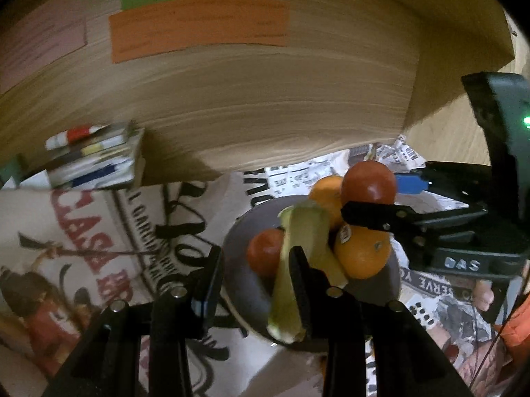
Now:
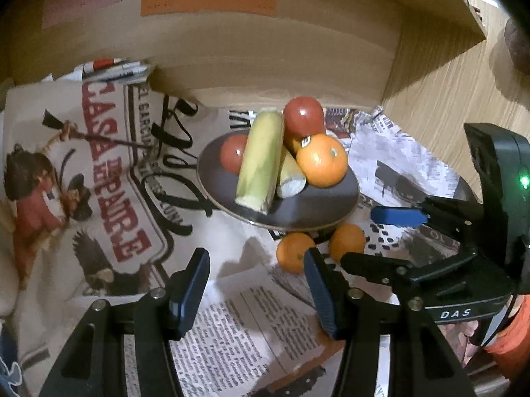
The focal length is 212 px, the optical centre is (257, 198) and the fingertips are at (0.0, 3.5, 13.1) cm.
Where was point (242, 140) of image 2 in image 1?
[273, 242]
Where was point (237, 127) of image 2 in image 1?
[254, 191]
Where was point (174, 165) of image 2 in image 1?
[188, 260]
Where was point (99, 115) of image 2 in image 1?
[84, 232]
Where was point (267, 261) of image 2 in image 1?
[311, 375]
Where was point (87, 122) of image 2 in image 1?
[73, 239]
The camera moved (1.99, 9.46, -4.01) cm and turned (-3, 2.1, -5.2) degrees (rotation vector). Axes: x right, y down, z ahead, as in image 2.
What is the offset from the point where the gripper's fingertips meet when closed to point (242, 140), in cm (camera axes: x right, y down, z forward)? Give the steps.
Match in image 1: (273, 242)
Lens distortion: small
With the camera's turn undone = (273, 242) rotated by (3, -2.1, 5.2) degrees = (262, 231)
Parallax in y = 231 - 140 = 91 px
Pixels from centre = 231 - 198 = 33 px
Depth = (focal length * move down - pixels from centre * move ahead) / parallax = (212 * 9.46 - 33 * (-4.01)) / 91 = (2005.52 - (-132.33)) / 91 = 2137.85 / 91 = 23.5 cm
Right of the camera ≈ -1.7 cm
Down from the camera ≈ -6.6 cm
From the fingertips = (right, down, depth) - fingertips = (-1.7, -6.6, 23.5) - (0.0, 3.5, 13.1) = (-1.7, -10.1, 10.4) cm
Between the fingers? no
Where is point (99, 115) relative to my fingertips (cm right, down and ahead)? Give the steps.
Match in image 1: (84, 232)
Lens distortion: too large to triangulate
Depth ≈ 16.3 cm
Right of the camera ≈ -16.6 cm
Down from the camera ≈ -8.7 cm
From the fingertips = (right, down, depth) - fingertips = (-16.6, -8.7, 16.3) - (0.0, 3.5, 13.1) = (-16.6, -12.2, 3.2) cm
Between the fingers? no
